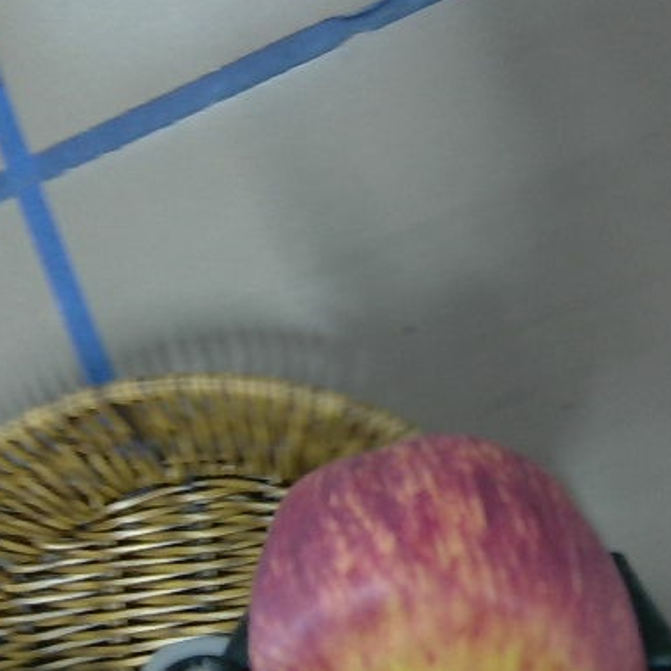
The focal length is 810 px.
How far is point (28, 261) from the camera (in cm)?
27.8
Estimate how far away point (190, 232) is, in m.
0.27
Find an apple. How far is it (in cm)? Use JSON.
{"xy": [440, 604], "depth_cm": 10.4}
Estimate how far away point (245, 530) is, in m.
0.27
